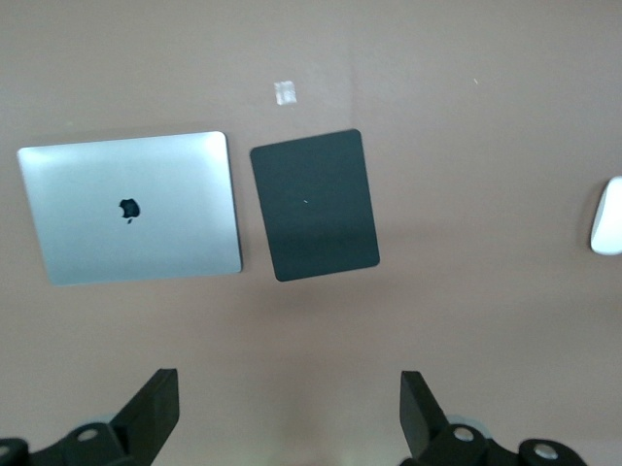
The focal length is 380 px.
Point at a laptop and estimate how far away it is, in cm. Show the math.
Position in the image: (126, 209)
Opposite edges: (33, 218), (233, 201)
Size in pixels = sqrt((233 - 33)**2 + (218 - 201)**2) = 201 px
Actual size ~ 30.5 cm
Distance from the camera = focal length * actual size / size in pixels = 380 * 30.5 / 201 = 57.7 cm
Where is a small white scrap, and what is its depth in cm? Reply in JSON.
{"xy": [284, 89], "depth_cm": 52.5}
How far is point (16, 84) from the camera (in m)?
0.529
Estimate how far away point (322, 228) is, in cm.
56.7
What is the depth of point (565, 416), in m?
0.632
